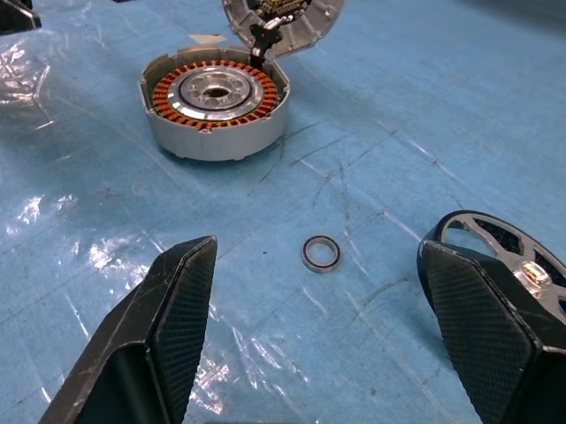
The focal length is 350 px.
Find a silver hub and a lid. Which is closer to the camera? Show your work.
Silver hub: at (210, 93), depth ≈ 22.1 cm
Lid: at (313, 18), depth ≈ 20.0 cm
Compare the depths: 20.0 < 22.1
Closer: lid
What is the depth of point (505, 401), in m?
0.066
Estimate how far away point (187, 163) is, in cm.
22.0
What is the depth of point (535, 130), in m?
0.259
